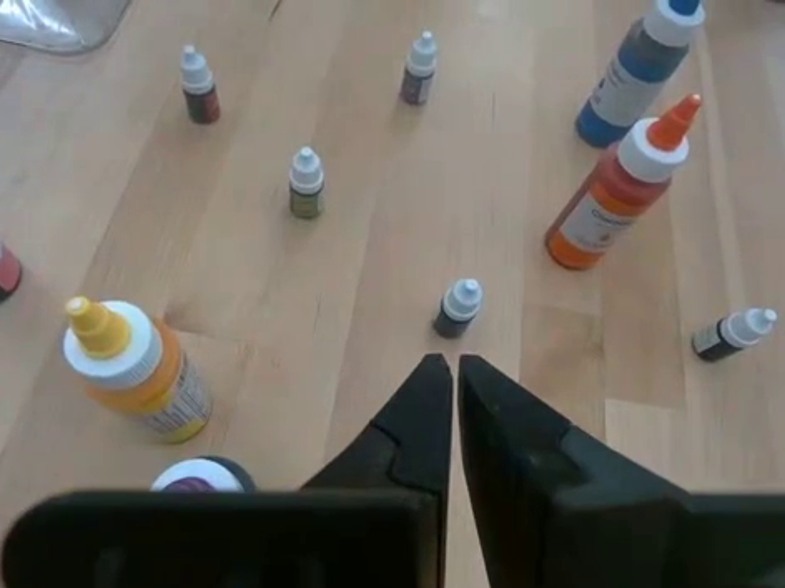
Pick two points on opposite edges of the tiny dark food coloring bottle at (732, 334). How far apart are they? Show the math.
Real size ≈ 4.7 cm
Endpoints: (695, 353), (775, 313)
Size in pixels = √((775 − 695)² + (353 − 313)²) = 89 px
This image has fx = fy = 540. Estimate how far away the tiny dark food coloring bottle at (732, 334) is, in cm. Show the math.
Distance = focal length × real size / size in pixels = 540 × 4.7 / 89 = 28.5 cm
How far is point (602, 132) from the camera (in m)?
0.355
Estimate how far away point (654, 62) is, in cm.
30.6
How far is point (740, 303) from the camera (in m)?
0.326
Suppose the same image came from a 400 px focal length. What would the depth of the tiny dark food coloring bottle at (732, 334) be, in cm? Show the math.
Distance = focal length × real size / size in pixels = 400 × 4.7 / 89 = 21.1 cm
